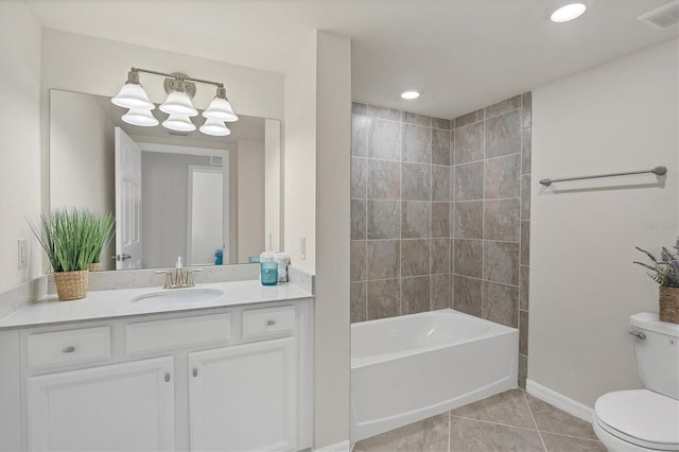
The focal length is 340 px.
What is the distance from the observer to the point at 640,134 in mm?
2012

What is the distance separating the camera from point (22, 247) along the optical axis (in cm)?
160

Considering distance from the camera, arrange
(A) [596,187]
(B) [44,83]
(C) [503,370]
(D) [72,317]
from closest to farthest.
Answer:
1. (D) [72,317]
2. (B) [44,83]
3. (A) [596,187]
4. (C) [503,370]

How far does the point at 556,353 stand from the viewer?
97.3 inches

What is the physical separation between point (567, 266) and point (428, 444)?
4.95 feet

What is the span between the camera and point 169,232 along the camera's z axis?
2127 millimetres

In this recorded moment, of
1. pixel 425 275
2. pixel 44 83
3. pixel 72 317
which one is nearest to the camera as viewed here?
pixel 72 317

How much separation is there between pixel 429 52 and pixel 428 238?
1.72 metres

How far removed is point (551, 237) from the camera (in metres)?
2.49

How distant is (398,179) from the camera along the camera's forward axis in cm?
312

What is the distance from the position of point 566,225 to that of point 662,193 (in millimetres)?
555

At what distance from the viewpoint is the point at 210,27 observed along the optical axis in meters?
1.78

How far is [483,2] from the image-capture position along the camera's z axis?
158cm

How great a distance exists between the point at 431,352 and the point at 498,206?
140 centimetres

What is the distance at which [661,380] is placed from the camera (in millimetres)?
1746

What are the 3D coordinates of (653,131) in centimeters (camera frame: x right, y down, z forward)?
(179, -54, 196)

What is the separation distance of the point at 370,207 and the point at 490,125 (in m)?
1.27

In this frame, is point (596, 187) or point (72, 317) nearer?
point (72, 317)

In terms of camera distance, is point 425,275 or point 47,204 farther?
point 425,275

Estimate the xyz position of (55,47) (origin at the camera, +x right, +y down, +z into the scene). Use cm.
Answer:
(-152, -96, 184)

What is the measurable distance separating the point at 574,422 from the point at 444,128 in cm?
257

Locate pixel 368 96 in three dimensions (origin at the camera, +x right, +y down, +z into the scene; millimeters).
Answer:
(238, -1059, 2789)

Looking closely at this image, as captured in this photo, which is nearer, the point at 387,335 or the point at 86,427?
the point at 86,427
